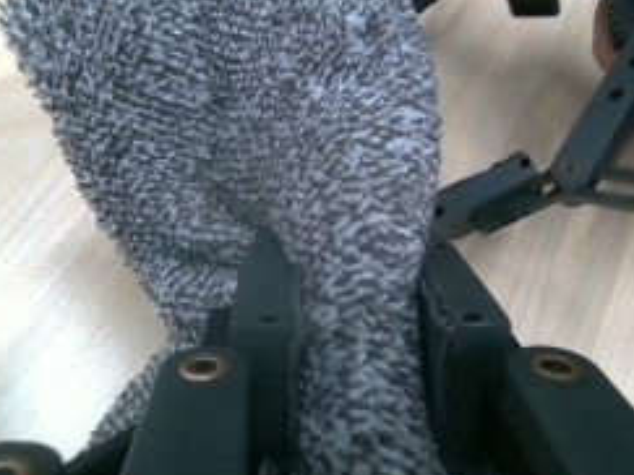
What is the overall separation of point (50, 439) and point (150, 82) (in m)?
0.09

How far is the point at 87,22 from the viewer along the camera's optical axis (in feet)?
0.32

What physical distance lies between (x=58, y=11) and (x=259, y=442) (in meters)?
0.08

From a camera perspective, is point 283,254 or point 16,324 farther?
point 16,324

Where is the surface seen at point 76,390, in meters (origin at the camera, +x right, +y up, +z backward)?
(-0.061, -0.038, -0.139)

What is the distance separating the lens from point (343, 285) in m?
0.08

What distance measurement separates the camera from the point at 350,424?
75mm

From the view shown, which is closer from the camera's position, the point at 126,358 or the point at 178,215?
the point at 178,215

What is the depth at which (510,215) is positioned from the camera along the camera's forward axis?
0.568 ft

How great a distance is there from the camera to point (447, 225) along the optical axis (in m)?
0.17

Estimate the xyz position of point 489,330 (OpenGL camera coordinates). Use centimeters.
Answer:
(2.2, -1.2, -7.3)

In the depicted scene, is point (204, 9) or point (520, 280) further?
point (520, 280)

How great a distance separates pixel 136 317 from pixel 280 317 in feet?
0.29

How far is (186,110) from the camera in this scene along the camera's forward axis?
0.329 feet

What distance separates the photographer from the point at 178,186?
0.10m

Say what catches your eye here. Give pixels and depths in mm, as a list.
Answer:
- grey cloth [259,126]: 97 mm

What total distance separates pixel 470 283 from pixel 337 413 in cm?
2.7

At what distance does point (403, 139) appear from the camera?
0.09m
